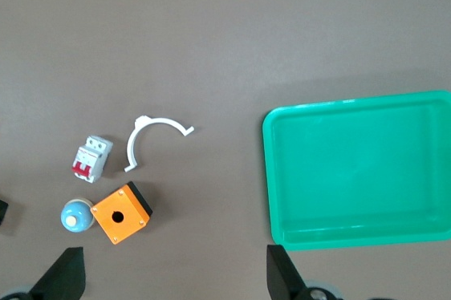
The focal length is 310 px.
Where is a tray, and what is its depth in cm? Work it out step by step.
Position in the image: (359, 168)
Edge pixels: (355, 100), (367, 244)
Apparent size = √((367 − 355)² + (244 − 100)²) = 144 px
Real size ≈ 26.1 cm
Distance from the camera = focal length × real size / apparent size = 310 × 26.1 / 144 = 56.2 cm
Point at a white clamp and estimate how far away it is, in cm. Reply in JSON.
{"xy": [143, 121], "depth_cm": 57.4}
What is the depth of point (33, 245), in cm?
63.4
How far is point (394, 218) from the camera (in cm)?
56.6
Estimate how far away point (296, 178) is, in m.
0.57
